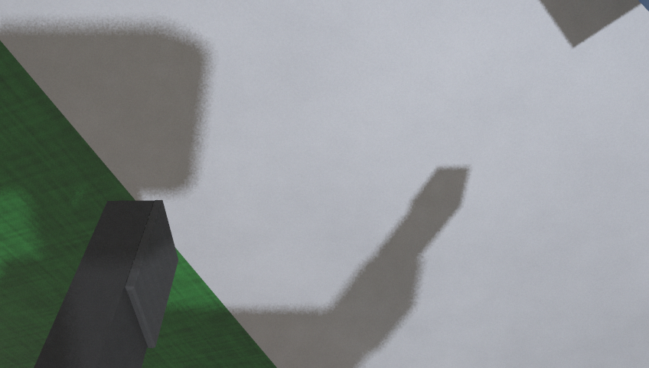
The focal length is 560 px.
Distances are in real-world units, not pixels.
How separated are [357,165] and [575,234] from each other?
99mm

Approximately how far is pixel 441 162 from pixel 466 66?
0.041 m

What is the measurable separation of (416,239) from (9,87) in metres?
0.164

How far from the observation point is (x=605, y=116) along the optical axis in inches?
7.55

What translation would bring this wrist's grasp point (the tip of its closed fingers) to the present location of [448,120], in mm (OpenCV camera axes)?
(25, -31, 81)

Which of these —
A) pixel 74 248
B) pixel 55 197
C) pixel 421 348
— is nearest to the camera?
pixel 55 197

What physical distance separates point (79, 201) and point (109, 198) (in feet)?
0.043

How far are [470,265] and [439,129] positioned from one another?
78mm

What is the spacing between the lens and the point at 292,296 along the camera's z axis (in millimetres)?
264

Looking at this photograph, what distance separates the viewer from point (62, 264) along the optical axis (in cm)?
25.6

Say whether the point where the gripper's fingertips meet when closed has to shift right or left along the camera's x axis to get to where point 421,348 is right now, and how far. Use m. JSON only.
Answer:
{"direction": "right", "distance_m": 0.032}

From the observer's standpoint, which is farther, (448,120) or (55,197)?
(55,197)

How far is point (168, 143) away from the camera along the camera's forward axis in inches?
8.02

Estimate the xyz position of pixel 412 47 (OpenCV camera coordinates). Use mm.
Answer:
(28, -43, 176)

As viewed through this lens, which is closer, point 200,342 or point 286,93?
point 286,93

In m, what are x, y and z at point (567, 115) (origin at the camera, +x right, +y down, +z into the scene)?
(0.084, -0.024, 0.192)

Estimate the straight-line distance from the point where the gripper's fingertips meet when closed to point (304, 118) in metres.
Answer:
0.091

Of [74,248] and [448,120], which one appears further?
[74,248]

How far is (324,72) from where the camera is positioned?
0.182 metres

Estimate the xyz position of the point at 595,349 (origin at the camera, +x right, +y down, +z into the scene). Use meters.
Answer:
(0.141, 0.086, 0.290)

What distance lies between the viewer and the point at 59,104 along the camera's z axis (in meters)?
0.193

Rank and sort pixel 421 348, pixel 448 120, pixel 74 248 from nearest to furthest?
pixel 448 120
pixel 74 248
pixel 421 348

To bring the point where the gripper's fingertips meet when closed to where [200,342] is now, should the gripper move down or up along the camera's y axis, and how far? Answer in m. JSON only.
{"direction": "down", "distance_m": 0.075}

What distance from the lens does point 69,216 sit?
235 millimetres

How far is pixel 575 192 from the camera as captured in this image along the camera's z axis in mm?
216

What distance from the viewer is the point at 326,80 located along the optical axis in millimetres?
185

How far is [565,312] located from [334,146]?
15.1 centimetres
